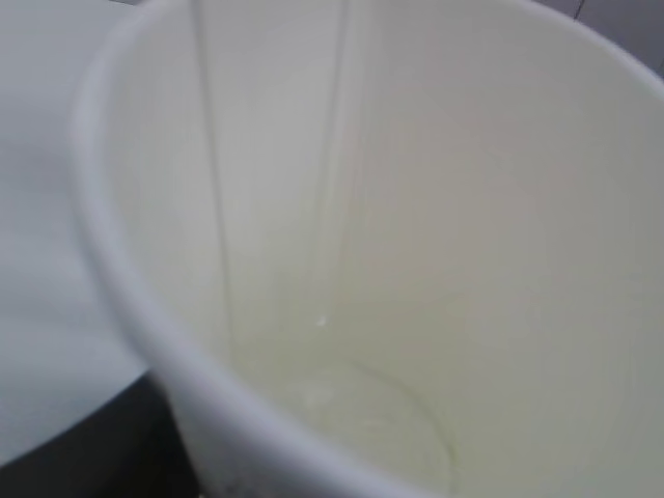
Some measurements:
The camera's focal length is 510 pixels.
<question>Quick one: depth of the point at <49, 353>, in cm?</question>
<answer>18.7 cm.</answer>
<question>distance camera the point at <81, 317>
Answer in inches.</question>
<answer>7.8 in.</answer>
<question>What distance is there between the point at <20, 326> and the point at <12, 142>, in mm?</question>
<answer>122 mm.</answer>
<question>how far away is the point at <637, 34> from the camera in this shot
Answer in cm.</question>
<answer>55.4 cm.</answer>
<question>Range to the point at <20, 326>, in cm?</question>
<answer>19.3 cm.</answer>
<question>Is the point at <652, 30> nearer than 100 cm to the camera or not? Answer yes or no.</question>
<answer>Yes.</answer>
